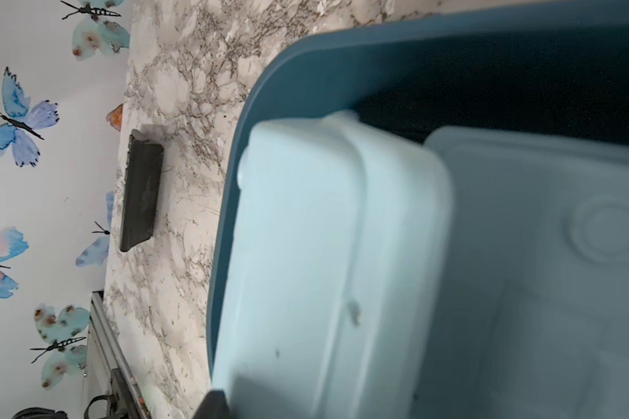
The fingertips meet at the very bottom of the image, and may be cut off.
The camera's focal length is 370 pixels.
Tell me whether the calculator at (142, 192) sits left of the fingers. yes
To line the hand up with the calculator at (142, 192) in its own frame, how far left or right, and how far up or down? left: 154 millimeters / down: 91 millimeters
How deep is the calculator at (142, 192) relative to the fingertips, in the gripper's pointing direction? 318 millimeters
